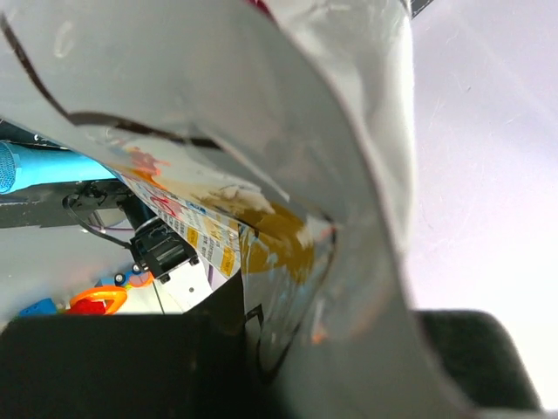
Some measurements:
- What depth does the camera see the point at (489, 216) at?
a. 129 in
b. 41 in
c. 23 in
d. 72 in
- c
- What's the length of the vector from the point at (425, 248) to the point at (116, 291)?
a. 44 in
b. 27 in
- b
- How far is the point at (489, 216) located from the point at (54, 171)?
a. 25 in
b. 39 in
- a
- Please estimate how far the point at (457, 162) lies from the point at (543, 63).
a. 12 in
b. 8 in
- b
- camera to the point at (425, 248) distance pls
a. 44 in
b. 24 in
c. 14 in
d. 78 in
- b
